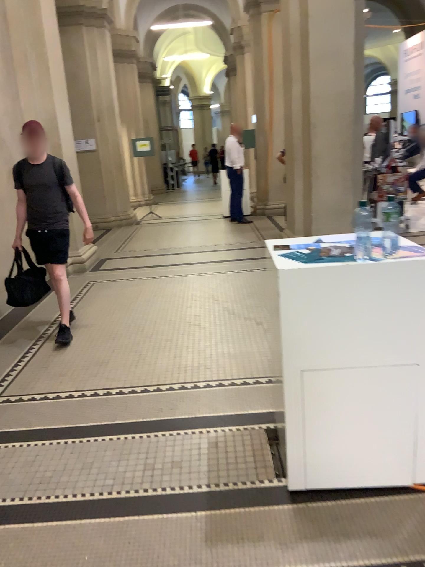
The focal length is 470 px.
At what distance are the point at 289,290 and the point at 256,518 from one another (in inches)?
37.2

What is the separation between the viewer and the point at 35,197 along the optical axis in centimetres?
382

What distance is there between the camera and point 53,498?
209 cm

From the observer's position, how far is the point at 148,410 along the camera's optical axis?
275cm

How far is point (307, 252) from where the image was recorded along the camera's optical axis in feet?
6.34

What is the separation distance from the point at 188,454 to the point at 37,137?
278cm

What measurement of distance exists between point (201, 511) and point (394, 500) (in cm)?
79

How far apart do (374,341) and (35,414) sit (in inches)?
80.3

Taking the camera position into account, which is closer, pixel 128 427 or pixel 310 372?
pixel 310 372

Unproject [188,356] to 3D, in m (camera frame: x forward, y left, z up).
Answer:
(3.42, 0.17, -0.58)

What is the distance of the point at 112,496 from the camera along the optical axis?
81.7 inches

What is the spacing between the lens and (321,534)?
1792 millimetres

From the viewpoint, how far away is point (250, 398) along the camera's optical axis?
2.78 metres

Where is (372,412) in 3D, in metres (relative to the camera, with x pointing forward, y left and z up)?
(1.86, -0.63, -0.53)

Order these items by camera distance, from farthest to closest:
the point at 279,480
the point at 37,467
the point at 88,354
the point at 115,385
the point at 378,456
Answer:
the point at 88,354
the point at 115,385
the point at 37,467
the point at 279,480
the point at 378,456

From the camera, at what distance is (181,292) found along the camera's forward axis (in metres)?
4.91

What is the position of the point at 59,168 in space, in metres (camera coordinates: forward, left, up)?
(3.83, 1.24, 0.89)

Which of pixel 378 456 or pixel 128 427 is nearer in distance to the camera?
pixel 378 456

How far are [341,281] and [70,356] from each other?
247cm

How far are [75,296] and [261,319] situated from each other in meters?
2.07

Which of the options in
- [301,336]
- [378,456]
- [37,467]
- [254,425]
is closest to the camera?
[301,336]

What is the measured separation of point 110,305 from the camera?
182 inches
